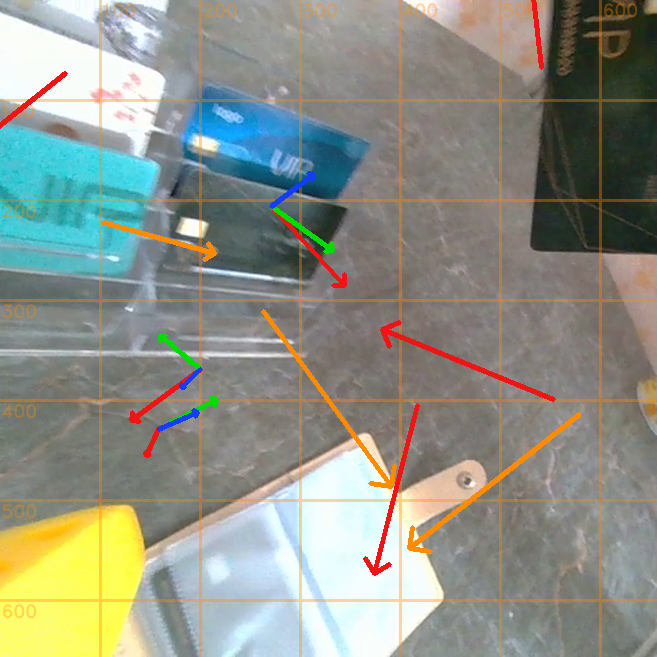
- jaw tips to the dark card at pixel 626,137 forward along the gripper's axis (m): 0.086
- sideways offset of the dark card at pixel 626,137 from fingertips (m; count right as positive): +0.059
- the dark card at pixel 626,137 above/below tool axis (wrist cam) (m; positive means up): +0.056
